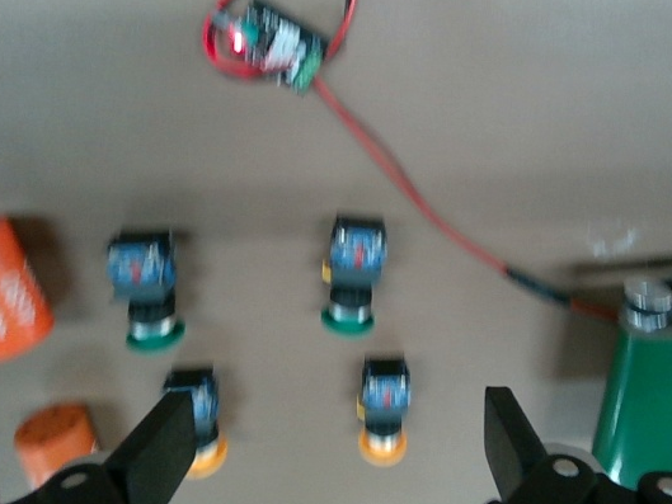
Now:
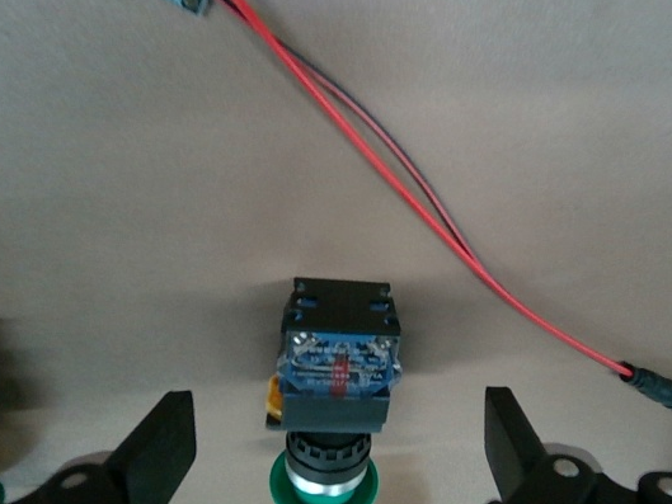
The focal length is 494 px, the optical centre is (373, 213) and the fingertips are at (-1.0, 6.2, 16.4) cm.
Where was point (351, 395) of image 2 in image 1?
[364, 268]
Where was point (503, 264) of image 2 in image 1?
[440, 208]
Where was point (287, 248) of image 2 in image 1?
[333, 196]
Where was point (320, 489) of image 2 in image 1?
[348, 315]
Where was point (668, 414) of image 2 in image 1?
[531, 298]
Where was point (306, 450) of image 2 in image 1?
[341, 294]
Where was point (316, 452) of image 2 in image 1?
[346, 296]
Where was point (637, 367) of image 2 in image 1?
[509, 267]
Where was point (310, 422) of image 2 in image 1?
[344, 280]
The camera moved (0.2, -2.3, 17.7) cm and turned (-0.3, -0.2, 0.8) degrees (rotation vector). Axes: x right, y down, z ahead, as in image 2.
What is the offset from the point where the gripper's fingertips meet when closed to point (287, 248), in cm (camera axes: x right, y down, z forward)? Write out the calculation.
Same point in image 1: (333, 196)
Lens distortion: small
Corrected for the turn = (333, 196) rotated by (0.3, 0.2, -0.8) degrees = (334, 194)
Disparity in y = 194 - 248 = -54 px
Pixels from centre = 194 - 213 = -19 px
Depth = (focal length * move down - pixels from centre * move ahead) / disparity = (494 * (-2.3) - (-19) * 17.7) / (-54) = (-1136.2 - (-336.3)) / (-54) = -799.9 / (-54) = 14.8 cm
Right of the camera = (x - centre x) * depth / focal length = (287 - 373) * 14.8 / 494 = -2.6 cm
Down from the camera = (y - centre y) * depth / focal length = (248 - 213) * 14.8 / 494 = 1.0 cm
Offset = (right, down, depth) - fingertips = (-2.6, 1.0, 14.8) - (-1.0, 6.2, 16.4) = (-1.6, -5.2, -1.6) cm
If I closed now, would that point be between the fingertips? no
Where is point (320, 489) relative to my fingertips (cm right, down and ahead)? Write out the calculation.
Same point in image 1: (348, 315)
Lens distortion: small
Corrected for the turn = (348, 315) rotated by (0.3, 0.2, -0.8) degrees = (351, 313)
Disparity in y = 313 - 489 = -176 px
Pixels from centre = 313 - 213 = 100 px
Depth = (focal length * move down - pixels from centre * move ahead) / disparity = (494 * (-2.3) - 100 * 17.7) / (-176) = (-1136.2 - 1770) / (-176) = -2906.2 / (-176) = 16.5 cm
Right of the camera = (x - centre x) * depth / focal length = (320 - 373) * 16.5 / 494 = -1.8 cm
Down from the camera = (y - centre y) * depth / focal length = (489 - 213) * 16.5 / 494 = 9.2 cm
Offset = (right, down, depth) - fingertips = (-1.8, 9.2, 16.5) - (-1.0, 6.2, 16.4) = (-0.8, 3.0, 0.1) cm
If I closed now, would that point be between the fingertips? no
